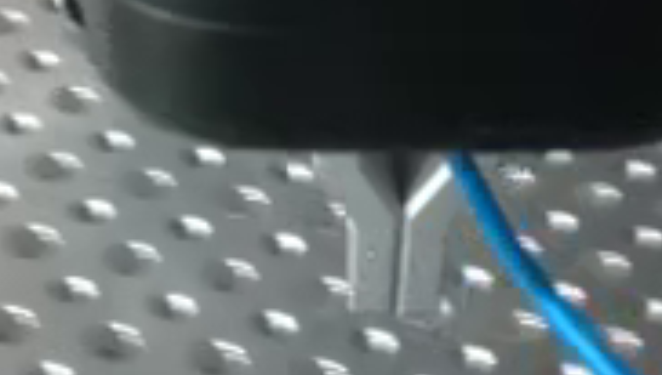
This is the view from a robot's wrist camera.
How far away does point (81, 78) sit from the point where this was shot (cm)? Answer: 25.1
What's the distance from my viewpoint to point (125, 325) (cm)? Answer: 21.2
What depth does the camera see point (540, 362) at (cm)? Answer: 22.2
Could you check if point (49, 267) is closer to the camera than 13 centimetres? Answer: no
What's the distance to point (503, 351) from the camera position (cm)? Answer: 22.2
How far from the camera would you say point (230, 172) is (cm)? Answer: 24.1
how far away is point (598, 296) from the camera in this shot
(in cm) Answer: 23.5
